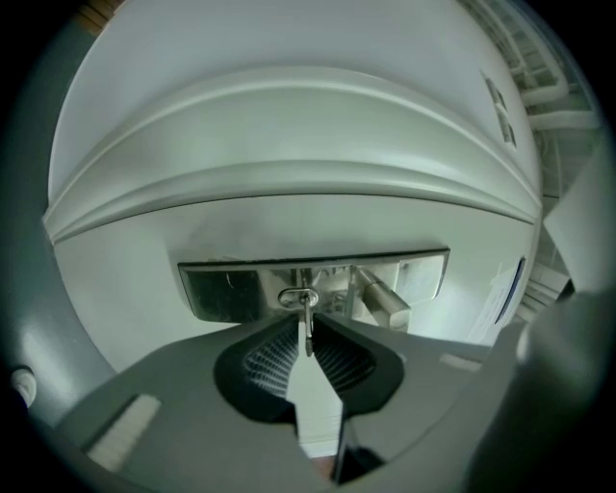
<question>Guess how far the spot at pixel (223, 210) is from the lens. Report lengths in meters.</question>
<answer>Roughly 0.106 m from the viewpoint.</answer>
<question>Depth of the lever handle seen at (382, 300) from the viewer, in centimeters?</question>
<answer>The camera is 11.4 cm from the lever handle seen at (382, 300).</answer>
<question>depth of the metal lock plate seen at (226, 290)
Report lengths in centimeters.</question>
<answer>11.5 cm, roughly.</answer>
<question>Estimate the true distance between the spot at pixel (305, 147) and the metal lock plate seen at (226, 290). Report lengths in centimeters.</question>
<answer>The distance is about 13.7 cm.</answer>
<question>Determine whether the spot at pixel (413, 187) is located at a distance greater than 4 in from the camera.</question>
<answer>yes</answer>
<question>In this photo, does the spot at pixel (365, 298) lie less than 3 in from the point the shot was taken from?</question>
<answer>no</answer>
